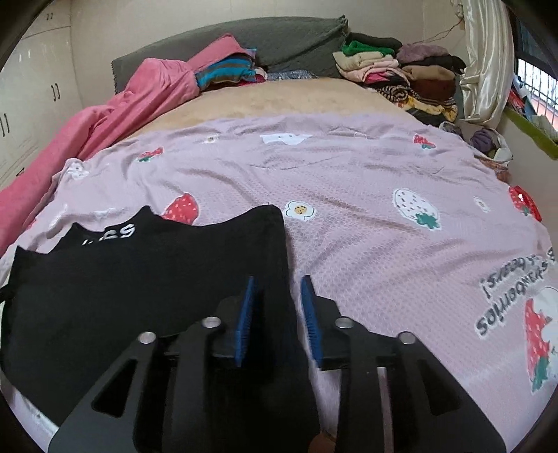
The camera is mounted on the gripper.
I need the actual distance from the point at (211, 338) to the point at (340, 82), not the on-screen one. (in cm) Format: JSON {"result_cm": 152.9}
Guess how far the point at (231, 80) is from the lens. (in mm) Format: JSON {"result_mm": 1143}
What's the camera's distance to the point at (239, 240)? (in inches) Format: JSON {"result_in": 6.8}
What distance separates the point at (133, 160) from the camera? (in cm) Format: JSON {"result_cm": 37.3}
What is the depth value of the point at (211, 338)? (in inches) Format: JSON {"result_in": 2.6}
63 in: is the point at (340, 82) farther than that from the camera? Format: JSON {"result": false}
